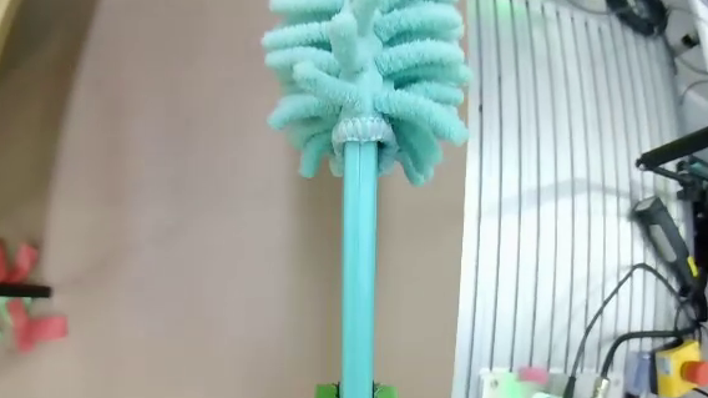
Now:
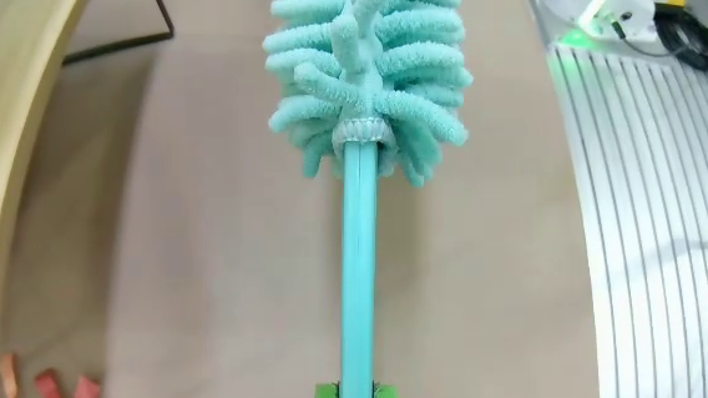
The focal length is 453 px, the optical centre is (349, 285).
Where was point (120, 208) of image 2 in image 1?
[67, 101]
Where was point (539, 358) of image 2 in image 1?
[405, 253]
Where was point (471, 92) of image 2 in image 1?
hidden
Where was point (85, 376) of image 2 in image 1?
[26, 243]
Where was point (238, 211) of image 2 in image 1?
[165, 107]
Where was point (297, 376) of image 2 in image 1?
[198, 246]
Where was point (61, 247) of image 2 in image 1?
[14, 133]
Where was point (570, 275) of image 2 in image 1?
[444, 187]
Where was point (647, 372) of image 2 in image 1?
[528, 292]
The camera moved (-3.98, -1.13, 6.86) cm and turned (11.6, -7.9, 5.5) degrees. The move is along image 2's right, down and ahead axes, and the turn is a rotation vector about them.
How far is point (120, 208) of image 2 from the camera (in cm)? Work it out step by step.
Same point in image 1: (67, 101)
Lens distortion: too large to triangulate
Depth by eye ≈ 36.3 cm
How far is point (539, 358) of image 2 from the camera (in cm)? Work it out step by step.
Same point in image 1: (405, 253)
Lens distortion: too large to triangulate
Depth by eye ≈ 32.9 cm
